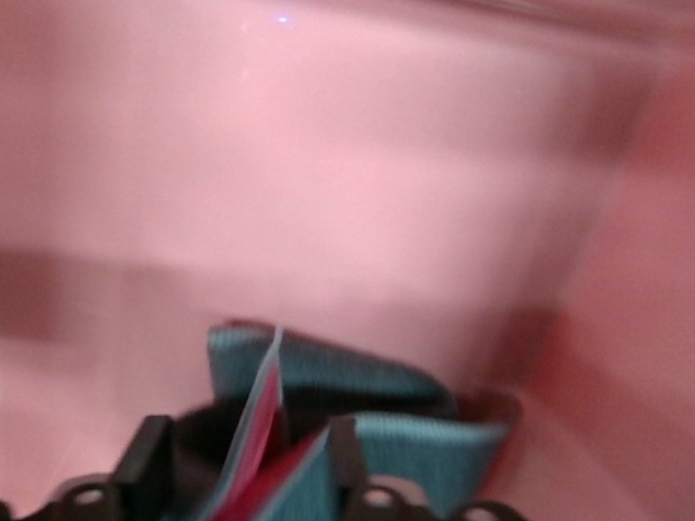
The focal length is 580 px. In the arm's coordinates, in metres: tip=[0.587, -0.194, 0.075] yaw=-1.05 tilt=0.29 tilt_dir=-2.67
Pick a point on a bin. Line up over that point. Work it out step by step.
Bin: at (446, 134)
Where the gripper would land: (264, 315)
Error right in the picture: about 0.065 m
Error up in the picture: about 0.072 m
Picture right, in the arm's axes = (cos(yaw), sin(yaw)) = (cos(-1.05), sin(-1.05)) = (0.498, -0.867)
Picture up, in the arm's axes = (-sin(yaw), cos(yaw)) = (0.867, 0.498)
Move = error right * picture right + error up * picture up = 0.065 * (0.498, -0.867) + 0.072 * (0.867, 0.498) = (0.095, -0.020) m
Goal = tip + move = (0.587, -0.194) + (0.095, -0.020) = (0.682, -0.214) m
Distance to move = sqrt(0.095^2 + (-0.020)^2) = 0.097 m
Lined up already (within 0.02 m)? 0.097 >= 0.02, so no
